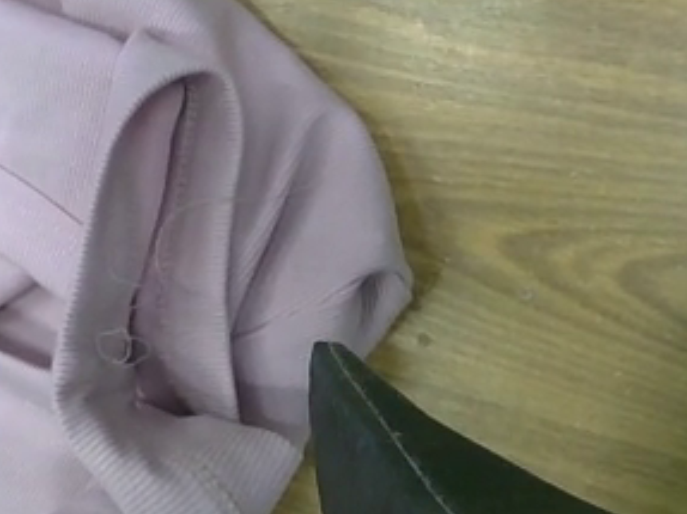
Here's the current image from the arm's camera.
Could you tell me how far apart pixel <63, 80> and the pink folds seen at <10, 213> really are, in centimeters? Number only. 4.5
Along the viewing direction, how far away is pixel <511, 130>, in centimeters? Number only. 26.2
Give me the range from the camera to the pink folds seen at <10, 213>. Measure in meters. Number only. 0.270
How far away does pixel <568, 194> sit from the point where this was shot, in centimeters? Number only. 26.0
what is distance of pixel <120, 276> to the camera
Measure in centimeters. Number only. 23.2
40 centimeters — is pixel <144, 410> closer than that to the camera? yep
